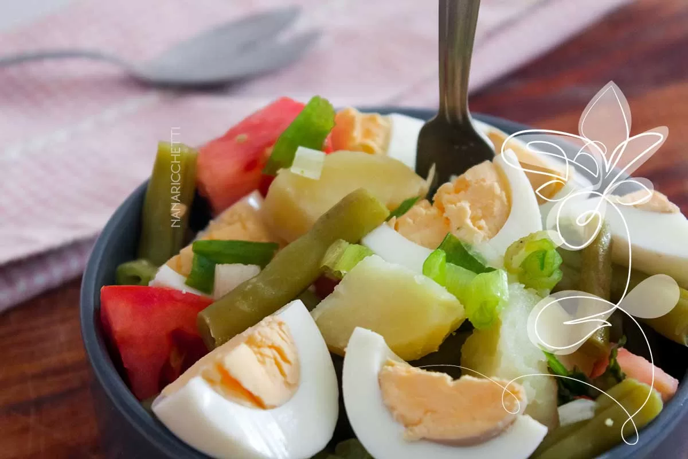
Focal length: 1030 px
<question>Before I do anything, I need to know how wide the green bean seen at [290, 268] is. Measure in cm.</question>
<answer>1.0 centimeters</answer>
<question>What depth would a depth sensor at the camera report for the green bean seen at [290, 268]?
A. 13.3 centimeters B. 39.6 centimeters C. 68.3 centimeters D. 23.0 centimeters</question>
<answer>D</answer>
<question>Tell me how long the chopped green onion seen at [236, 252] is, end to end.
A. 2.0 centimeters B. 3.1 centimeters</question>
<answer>A</answer>
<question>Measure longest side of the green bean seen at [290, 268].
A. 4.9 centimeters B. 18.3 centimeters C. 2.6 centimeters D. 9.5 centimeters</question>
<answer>A</answer>
